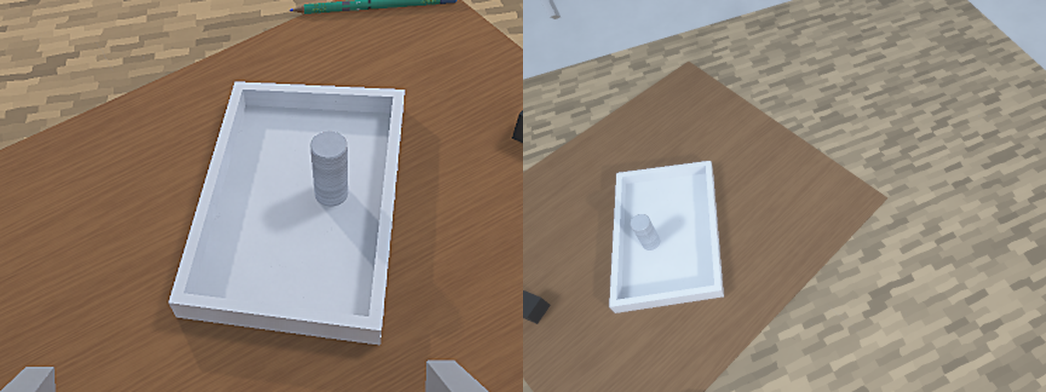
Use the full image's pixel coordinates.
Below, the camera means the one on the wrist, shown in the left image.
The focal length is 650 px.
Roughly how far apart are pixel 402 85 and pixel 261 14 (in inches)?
6.08

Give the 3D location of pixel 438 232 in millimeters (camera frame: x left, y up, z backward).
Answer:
(-116, -25, -425)

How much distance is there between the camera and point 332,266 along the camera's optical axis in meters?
0.416

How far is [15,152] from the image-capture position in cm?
51.6

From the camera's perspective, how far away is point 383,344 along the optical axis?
38.5cm

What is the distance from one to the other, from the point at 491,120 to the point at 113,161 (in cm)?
28.5

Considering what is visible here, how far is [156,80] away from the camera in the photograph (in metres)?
0.545

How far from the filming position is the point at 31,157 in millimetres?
510

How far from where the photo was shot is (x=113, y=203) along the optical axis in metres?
0.472

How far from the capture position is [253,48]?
55.4 cm

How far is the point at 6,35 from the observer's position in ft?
2.003

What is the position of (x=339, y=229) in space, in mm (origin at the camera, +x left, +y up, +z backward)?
(-53, -22, -433)

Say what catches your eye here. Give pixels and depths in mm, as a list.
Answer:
- cylinder [330,168]: 410 mm
- pen [377,3]: 557 mm
- tray [283,220]: 442 mm
